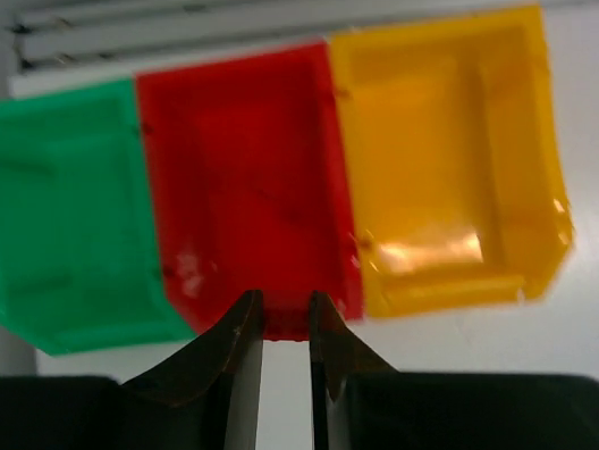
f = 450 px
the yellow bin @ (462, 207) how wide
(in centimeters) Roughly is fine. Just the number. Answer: 12
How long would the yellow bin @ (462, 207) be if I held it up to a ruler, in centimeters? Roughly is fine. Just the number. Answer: 17
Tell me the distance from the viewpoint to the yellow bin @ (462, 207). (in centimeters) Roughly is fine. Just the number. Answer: 33
